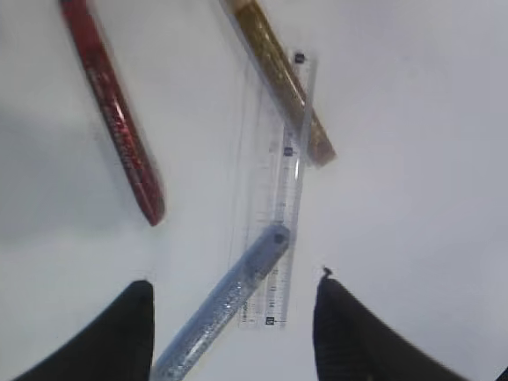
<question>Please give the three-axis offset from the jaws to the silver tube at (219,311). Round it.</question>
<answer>1 centimeter left / 8 centimeters down / 12 centimeters forward.</answer>
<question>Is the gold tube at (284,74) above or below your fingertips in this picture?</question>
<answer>In the picture, the gold tube at (284,74) is above the fingertips.</answer>
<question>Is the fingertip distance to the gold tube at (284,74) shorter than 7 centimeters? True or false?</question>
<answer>False.</answer>
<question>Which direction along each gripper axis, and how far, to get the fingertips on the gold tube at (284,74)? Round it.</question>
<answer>In the end effector's own frame, reaching the gold tube at (284,74) takes a move of 3 centimeters right, 5 centimeters up and 14 centimeters forward.</answer>
